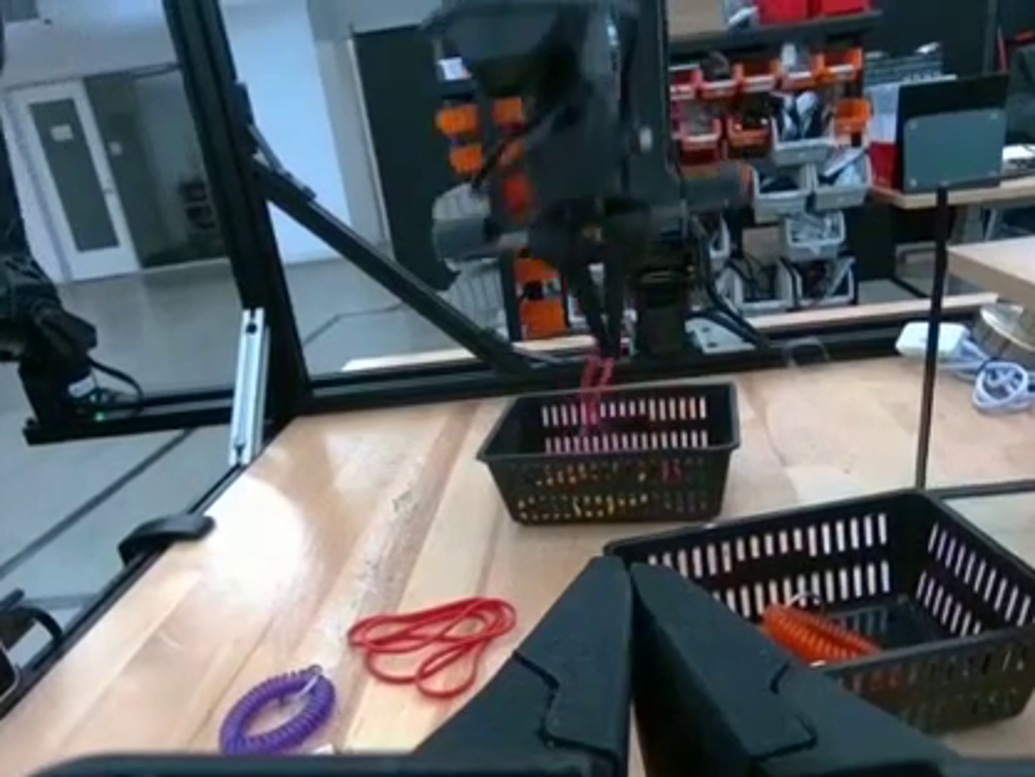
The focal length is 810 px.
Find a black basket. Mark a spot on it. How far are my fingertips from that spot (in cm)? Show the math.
Where the fingertips would meet: at (623, 588), depth: about 10.9 cm
Black basket: at (626, 470), depth: about 47.8 cm
Forward = object depth - fingertip depth = 47.8 - 10.9 = 36.9 cm
Right of the fingertips: about 3.8 cm
Down from the fingertips: about -0.7 cm
Total distance = sqrt(forward^2 + right^2 + down^2) = sqrt(36.9^2 + 3.8^2 + (-0.7)^2) = 37.1 cm
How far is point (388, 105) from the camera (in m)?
3.44
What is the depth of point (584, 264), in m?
0.47
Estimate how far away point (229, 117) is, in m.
0.68
